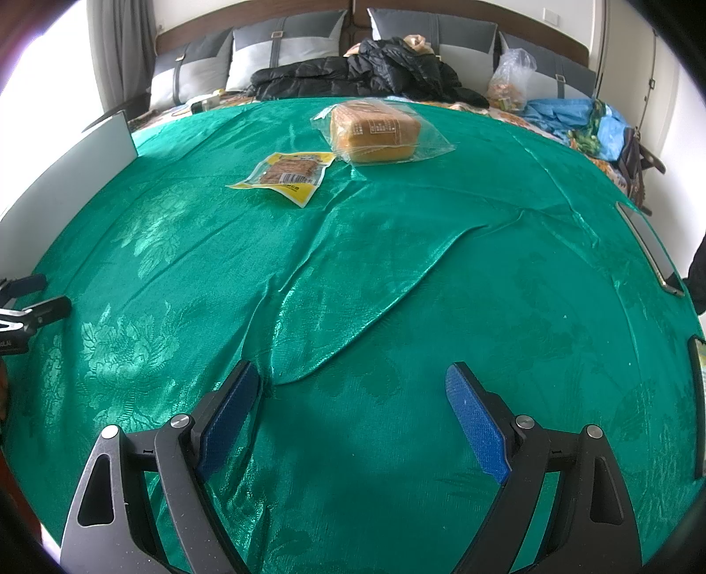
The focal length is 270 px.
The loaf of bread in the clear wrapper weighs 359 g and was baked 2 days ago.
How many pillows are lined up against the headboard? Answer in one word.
Four

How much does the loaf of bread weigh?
The loaf of bread weighs 359 g.

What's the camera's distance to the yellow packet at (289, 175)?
approx. 215 mm

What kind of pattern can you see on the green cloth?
It has a shiny floral pattern.

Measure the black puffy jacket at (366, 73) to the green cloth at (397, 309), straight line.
approx. 954 mm

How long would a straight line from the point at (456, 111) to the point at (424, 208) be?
approx. 377 mm

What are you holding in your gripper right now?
Nothing, it's empty.

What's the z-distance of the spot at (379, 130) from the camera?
approx. 204 mm

